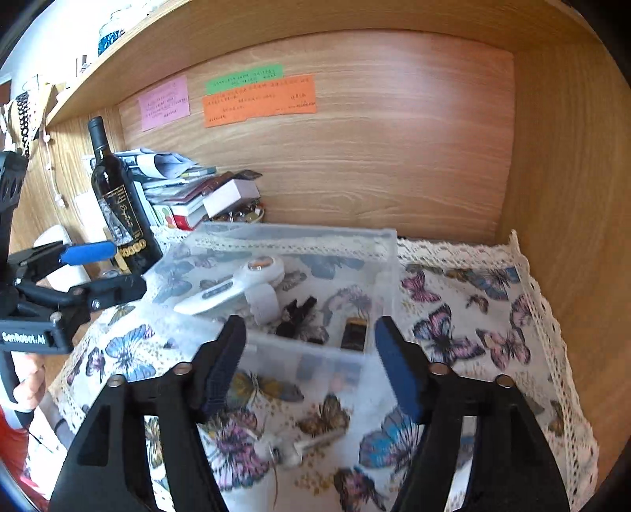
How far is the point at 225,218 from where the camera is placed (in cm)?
38.1

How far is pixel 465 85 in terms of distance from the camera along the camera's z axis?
226mm

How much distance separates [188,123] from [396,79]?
14.53 inches

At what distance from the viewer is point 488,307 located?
9.13 inches

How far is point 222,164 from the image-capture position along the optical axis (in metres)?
0.407

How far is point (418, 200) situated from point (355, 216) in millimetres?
112

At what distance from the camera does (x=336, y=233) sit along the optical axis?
274 millimetres

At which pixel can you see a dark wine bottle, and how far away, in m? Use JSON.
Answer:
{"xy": [118, 204], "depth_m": 0.284}

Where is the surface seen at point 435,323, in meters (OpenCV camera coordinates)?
(0.136, 0.067, 0.232)

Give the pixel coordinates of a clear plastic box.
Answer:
(378,252)

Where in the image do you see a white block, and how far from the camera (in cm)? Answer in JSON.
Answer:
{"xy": [264, 305], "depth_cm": 24.5}

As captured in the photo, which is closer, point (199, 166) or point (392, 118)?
point (392, 118)

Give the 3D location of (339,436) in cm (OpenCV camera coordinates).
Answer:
(2.3, 13.8, 15.4)

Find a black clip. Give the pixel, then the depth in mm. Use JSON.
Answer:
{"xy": [298, 317], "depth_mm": 247}

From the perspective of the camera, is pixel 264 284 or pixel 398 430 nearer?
pixel 398 430

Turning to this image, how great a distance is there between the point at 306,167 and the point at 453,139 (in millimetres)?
241

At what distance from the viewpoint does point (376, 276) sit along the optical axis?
0.305 metres

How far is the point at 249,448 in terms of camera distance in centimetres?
14.7

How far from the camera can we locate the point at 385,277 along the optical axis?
0.989 ft

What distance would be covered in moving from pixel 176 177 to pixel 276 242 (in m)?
0.216

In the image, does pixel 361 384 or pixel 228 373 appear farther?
pixel 361 384
